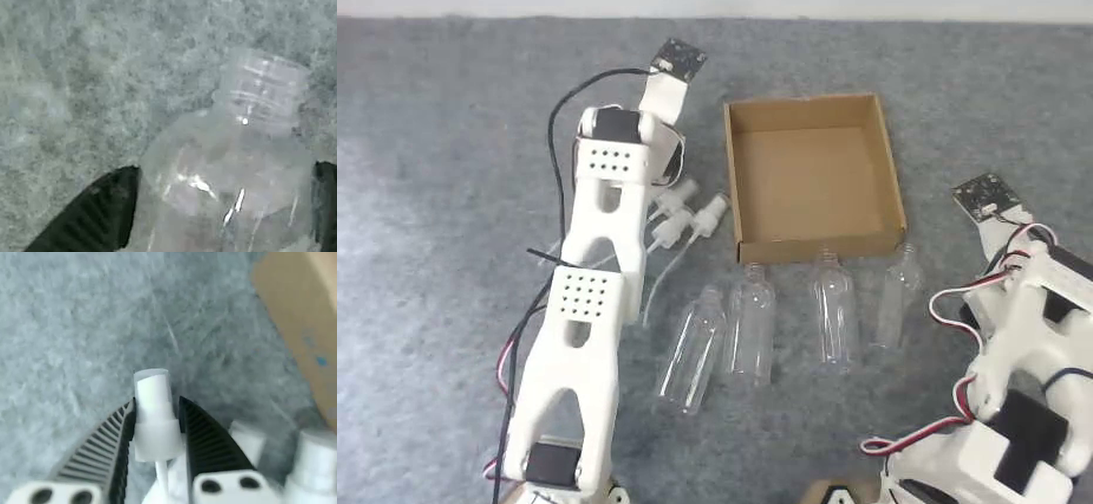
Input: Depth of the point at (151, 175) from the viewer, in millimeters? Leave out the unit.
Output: 126
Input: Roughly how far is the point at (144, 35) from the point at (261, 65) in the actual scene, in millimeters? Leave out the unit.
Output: 28
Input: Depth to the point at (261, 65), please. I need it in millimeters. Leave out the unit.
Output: 123
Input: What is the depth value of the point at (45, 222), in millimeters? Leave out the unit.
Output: 139
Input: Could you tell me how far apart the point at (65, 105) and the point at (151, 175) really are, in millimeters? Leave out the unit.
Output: 26
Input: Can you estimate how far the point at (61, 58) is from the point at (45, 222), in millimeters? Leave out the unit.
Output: 42
